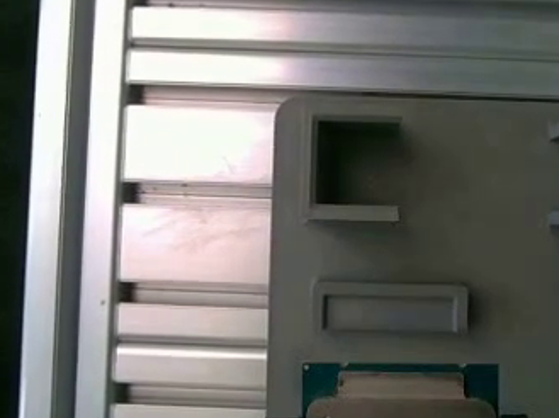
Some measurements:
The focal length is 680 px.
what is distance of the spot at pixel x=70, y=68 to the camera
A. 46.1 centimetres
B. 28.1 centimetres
B. 28.1 centimetres
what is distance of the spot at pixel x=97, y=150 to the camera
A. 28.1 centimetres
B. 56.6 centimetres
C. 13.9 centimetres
A. 28.1 centimetres
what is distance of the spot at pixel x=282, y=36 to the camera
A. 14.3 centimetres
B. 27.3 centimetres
B. 27.3 centimetres
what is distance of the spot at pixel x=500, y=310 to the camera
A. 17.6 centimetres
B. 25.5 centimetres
B. 25.5 centimetres
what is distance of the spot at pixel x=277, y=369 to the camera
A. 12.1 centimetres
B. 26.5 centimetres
B. 26.5 centimetres
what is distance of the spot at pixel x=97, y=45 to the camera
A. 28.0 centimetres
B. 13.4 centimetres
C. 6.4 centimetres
A. 28.0 centimetres
